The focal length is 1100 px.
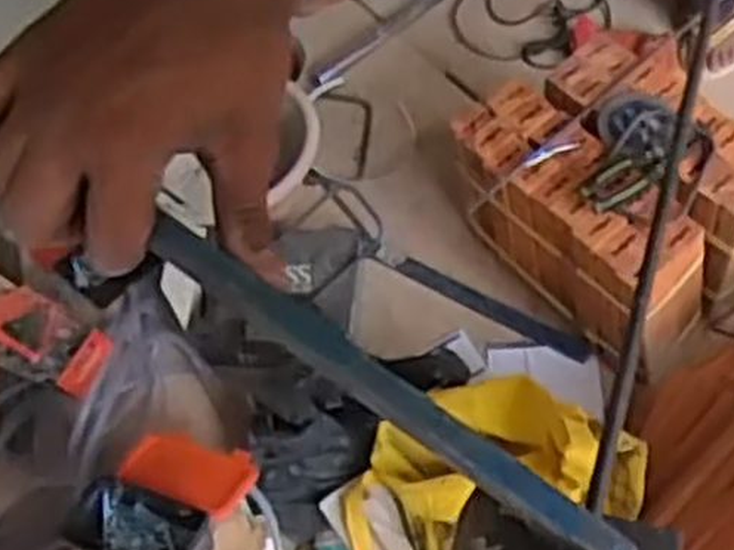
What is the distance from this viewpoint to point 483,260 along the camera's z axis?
5.217ft

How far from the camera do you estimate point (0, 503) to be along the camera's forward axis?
1.39 meters

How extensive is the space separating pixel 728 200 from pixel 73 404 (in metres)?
0.83

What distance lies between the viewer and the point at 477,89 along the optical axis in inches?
68.59

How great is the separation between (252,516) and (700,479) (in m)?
0.53

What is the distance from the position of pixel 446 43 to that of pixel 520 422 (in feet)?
2.38

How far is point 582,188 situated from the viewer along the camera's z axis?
4.339 ft

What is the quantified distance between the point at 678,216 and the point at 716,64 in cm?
47.5

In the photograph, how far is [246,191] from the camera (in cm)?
42.0

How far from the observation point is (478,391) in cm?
127.9

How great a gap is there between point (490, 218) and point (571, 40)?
19.20 inches

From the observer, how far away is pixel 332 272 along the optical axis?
4.864 ft

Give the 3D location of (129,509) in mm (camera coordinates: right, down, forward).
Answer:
(-241, 240, 1241)

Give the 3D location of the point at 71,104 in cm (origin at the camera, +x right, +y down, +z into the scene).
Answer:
(-10.1, -6.0, 39.7)

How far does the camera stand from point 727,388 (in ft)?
4.04

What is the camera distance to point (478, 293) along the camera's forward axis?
153.8cm

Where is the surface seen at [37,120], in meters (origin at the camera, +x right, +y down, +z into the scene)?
(-0.112, -0.054, 0.398)
